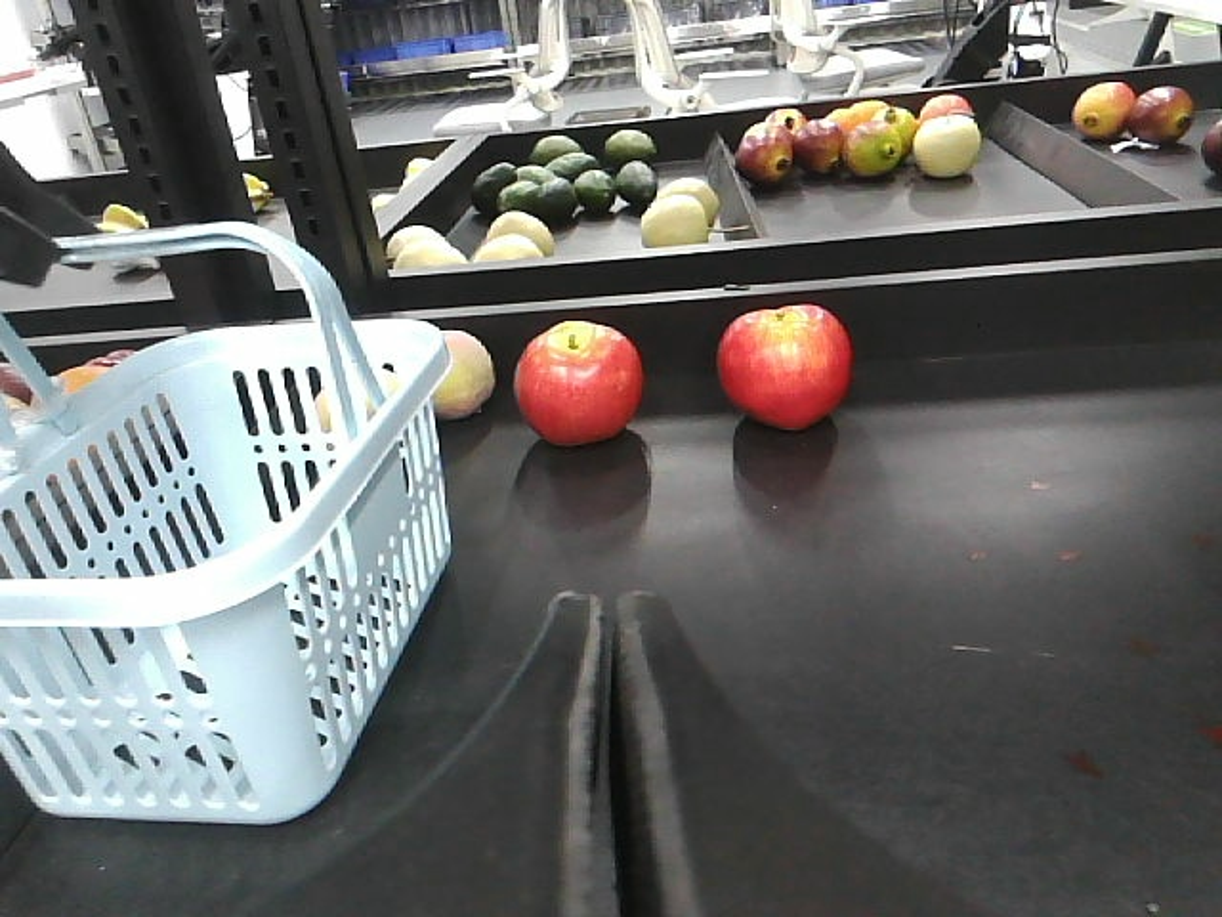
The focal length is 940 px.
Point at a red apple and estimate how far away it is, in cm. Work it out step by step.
Pixel: (783, 358)
Opposite edges: (718, 366), (850, 366)
Size in the image = 850 - 718 = 132 px
Physical size ≈ 9.5 cm
Depth = focal length · physical size / size in the image = 940 · 9.5 / 132 = 67.7 cm
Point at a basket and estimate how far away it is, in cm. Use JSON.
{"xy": [222, 562], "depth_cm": 34.5}
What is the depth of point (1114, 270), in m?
0.737
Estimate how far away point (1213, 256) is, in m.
0.727
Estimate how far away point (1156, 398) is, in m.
0.685
